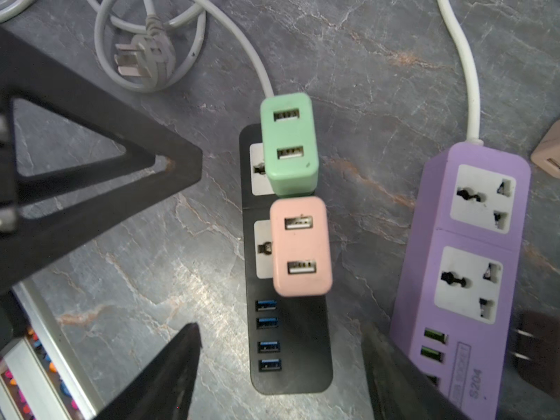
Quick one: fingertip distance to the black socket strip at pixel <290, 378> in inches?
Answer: approx 2.5 inches
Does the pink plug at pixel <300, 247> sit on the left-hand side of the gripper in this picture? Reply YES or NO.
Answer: NO
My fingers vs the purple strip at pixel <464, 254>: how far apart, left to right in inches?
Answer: Approximately 4.4 inches to the right.
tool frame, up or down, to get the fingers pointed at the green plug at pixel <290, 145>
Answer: It's up.
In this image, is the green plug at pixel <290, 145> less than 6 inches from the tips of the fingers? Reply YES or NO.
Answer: YES
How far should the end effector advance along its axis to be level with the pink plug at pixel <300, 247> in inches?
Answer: Approximately 0.9 inches.
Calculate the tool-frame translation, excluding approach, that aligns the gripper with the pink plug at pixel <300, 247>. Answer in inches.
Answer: Go 0.4 inches to the right and 1.0 inches up.
